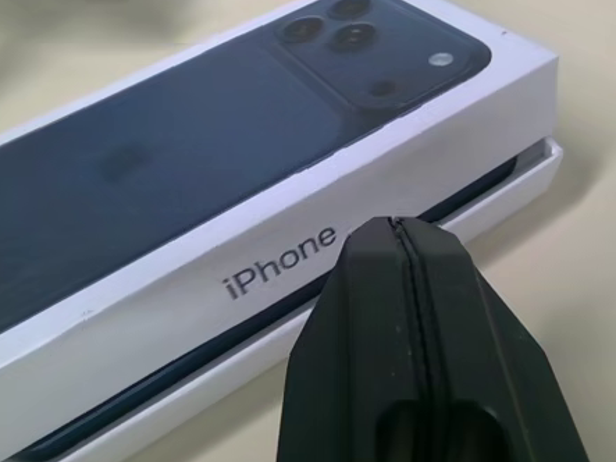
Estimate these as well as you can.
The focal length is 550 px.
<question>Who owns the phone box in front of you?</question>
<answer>I can't tell from the photo.</answer>
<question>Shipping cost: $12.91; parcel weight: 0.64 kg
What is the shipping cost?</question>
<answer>$12.91</answer>
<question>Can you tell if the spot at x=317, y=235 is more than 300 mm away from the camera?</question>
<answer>no</answer>
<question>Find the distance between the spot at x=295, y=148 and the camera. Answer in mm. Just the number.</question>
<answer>122</answer>
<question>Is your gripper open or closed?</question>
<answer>My gripper looks closed, with its fingers together.</answer>
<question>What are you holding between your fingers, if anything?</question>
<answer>Nothing that I can see.</answer>
